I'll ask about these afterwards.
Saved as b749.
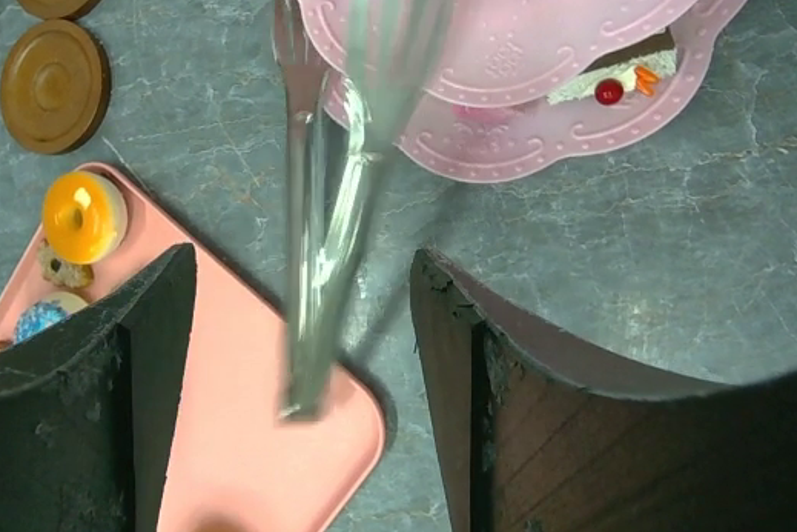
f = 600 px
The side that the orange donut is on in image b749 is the left.
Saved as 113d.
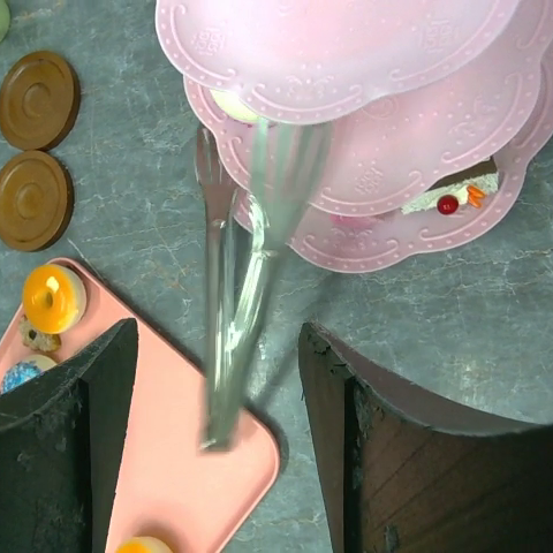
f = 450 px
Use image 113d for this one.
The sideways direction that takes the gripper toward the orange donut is left.
